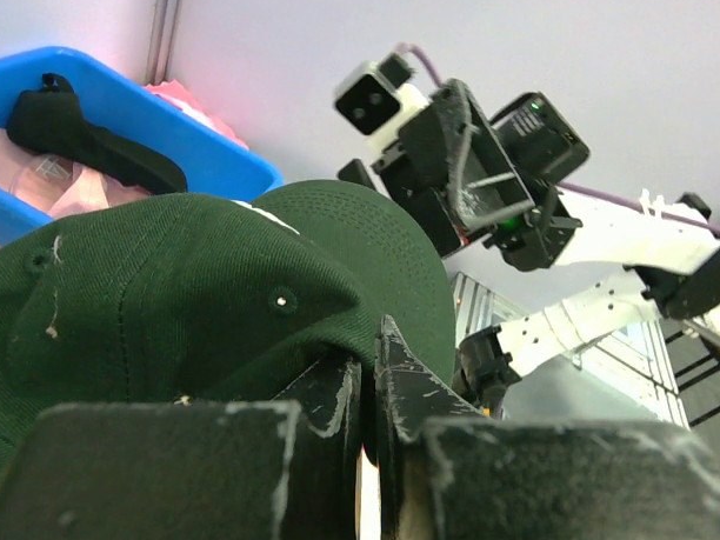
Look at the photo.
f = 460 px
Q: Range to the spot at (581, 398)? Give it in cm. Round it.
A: 87 cm.
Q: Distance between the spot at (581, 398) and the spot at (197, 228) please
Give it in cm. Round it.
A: 91 cm.
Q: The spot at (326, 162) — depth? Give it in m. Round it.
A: 0.92 m.
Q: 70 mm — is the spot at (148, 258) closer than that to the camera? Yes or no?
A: No.
